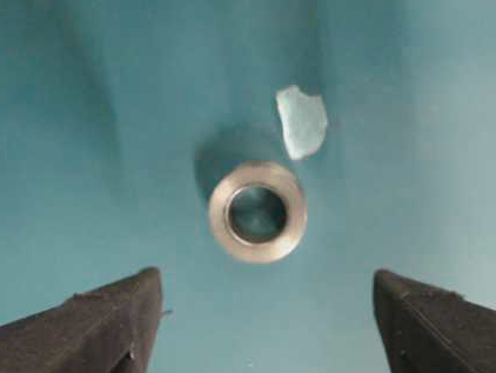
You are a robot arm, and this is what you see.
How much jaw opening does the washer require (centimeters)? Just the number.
2.4
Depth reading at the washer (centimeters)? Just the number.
19.2
